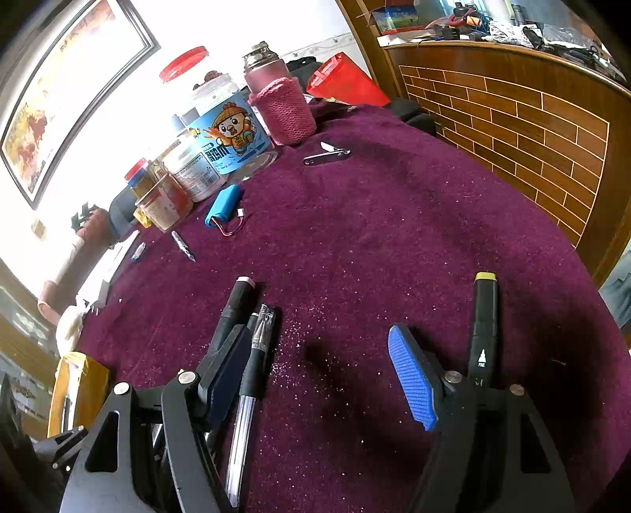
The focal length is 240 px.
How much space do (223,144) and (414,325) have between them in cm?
32.2

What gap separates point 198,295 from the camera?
0.21 metres

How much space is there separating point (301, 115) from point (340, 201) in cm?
20.9

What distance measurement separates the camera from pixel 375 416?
99mm

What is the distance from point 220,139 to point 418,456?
37.8cm

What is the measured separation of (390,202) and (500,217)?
0.09 metres

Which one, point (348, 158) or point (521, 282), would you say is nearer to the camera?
point (521, 282)

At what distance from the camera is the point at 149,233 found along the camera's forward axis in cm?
43.5

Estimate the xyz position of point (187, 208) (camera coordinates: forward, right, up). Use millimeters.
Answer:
(370, -225, 102)

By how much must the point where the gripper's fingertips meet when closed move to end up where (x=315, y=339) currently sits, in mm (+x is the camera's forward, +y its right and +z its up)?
(10, -2, -7)

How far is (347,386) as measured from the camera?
0.12m

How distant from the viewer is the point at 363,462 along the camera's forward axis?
8.6cm

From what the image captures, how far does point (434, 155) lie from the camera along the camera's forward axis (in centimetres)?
18.2

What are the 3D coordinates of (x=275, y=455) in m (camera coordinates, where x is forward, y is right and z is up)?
(0.101, -0.023, -0.103)

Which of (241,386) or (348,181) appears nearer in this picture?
(241,386)

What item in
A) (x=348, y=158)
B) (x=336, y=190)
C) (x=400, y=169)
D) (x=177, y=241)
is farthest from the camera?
(x=177, y=241)

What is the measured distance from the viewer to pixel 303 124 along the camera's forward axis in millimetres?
330

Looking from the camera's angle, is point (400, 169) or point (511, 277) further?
point (400, 169)

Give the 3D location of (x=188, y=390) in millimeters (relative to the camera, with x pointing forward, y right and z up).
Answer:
(65, -43, -41)

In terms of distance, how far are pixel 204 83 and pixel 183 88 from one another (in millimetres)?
1392

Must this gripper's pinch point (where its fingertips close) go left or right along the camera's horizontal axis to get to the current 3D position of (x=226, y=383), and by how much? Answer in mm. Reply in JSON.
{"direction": "left", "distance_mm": 35}

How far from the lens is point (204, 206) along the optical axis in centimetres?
35.4

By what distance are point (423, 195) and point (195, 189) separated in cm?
35.2

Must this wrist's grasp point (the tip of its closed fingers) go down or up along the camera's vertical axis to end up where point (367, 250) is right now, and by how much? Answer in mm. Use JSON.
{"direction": "up", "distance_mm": 48}

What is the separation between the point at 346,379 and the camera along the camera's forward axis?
0.12 metres

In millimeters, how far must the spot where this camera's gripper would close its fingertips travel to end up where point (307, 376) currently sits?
26

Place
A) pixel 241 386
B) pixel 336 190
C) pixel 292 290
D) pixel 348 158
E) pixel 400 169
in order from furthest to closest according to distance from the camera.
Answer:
1. pixel 348 158
2. pixel 336 190
3. pixel 400 169
4. pixel 292 290
5. pixel 241 386
